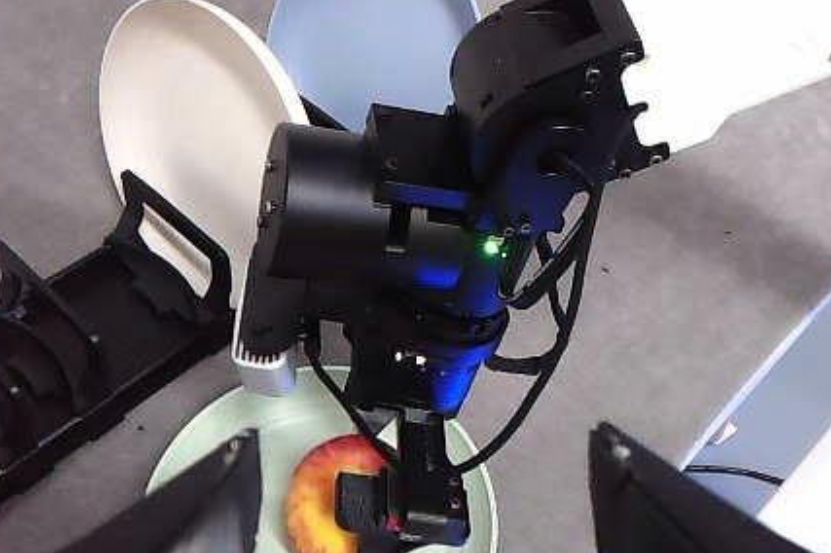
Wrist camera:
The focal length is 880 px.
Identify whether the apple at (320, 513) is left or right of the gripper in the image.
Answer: Left.
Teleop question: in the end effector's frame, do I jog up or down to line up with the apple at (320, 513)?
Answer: Down.
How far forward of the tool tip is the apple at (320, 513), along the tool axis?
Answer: 277 millimetres.
